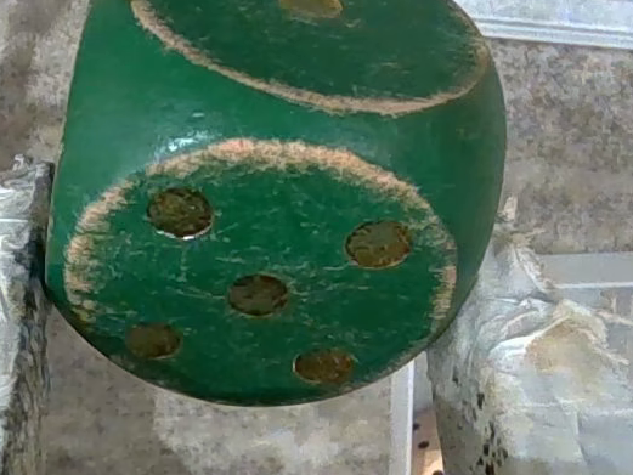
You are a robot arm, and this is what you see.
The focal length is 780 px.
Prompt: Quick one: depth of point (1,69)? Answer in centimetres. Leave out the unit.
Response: 43.9

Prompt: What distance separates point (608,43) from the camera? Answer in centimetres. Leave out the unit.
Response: 48.0

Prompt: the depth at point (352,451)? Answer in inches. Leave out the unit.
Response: 21.1

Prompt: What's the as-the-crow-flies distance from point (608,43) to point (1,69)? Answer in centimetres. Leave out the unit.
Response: 34.8

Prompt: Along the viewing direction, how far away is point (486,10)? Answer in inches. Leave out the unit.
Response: 18.4

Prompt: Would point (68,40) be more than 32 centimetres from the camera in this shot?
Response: yes

